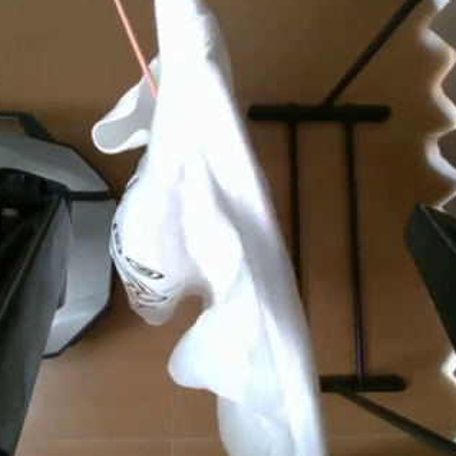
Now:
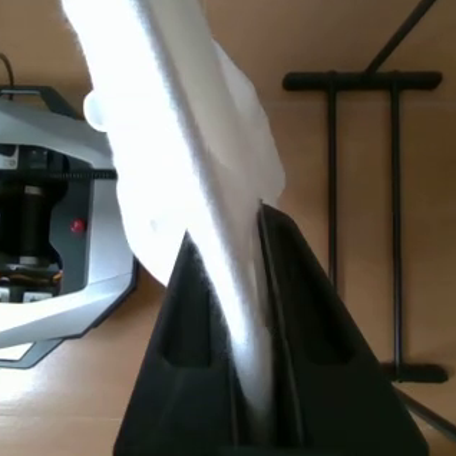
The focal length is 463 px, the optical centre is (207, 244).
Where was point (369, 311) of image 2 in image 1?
[332, 326]
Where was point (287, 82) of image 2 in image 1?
[252, 112]
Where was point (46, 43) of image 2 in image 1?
[21, 72]
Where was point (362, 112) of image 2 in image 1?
[319, 141]
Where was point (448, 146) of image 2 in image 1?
[398, 172]
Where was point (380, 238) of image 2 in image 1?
[340, 257]
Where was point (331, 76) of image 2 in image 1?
[292, 108]
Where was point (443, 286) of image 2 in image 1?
[399, 300]
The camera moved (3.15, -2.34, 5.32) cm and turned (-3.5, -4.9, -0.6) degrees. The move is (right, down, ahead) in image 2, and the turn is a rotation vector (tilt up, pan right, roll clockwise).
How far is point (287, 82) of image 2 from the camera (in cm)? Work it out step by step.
Match in image 1: (252, 112)
Lens distortion: small
Corrected for the turn = (252, 112) rotated by (3.5, 4.9, 0.6) degrees = (295, 80)
Shift in x = 295 - 287 = 8 px, too small to triangulate
Depth ≈ 122.3 cm
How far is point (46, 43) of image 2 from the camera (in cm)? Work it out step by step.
Match in image 1: (21, 72)
Lens distortion: small
Corrected for the turn = (21, 72) rotated by (3.5, 4.9, 0.6) degrees = (64, 43)
Shift in x = 64 - 46 = 18 px
Pixels from centre = 64 - 207 = -143 px
Depth = (focal length * move right - pixels from centre * move ahead) / shift = (463 * 3.15 - (-143) * 5.32) / 18 = (1458.45 - (-760.76)) / 18 = 2219.21 / 18 = 123.3 cm
